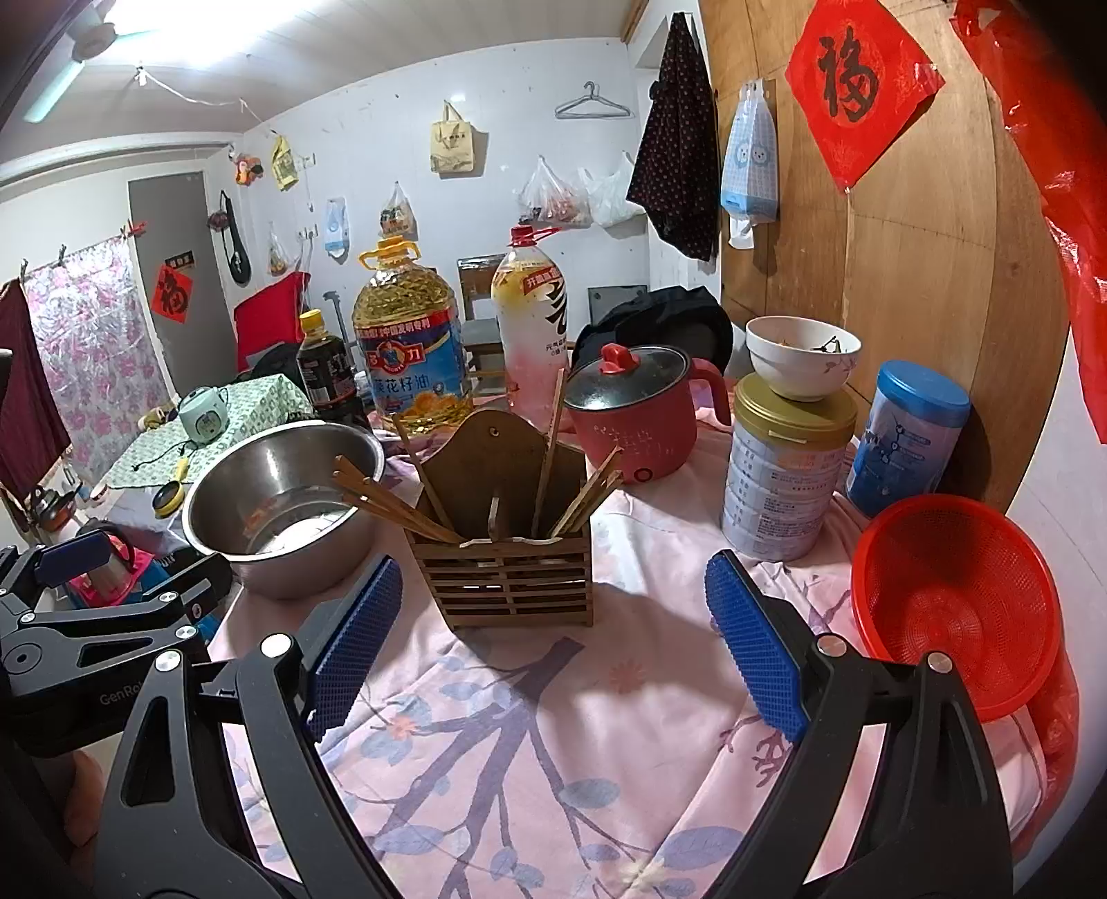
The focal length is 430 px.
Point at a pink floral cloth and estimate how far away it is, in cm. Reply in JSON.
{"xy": [553, 745], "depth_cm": 27.2}
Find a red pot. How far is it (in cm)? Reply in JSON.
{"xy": [639, 413], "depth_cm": 46.1}
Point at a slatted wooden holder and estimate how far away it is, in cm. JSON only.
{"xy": [507, 588], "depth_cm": 34.1}
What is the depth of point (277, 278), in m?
2.349
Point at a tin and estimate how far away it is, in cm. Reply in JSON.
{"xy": [785, 476], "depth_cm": 35.2}
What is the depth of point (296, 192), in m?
2.065
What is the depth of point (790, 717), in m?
0.061
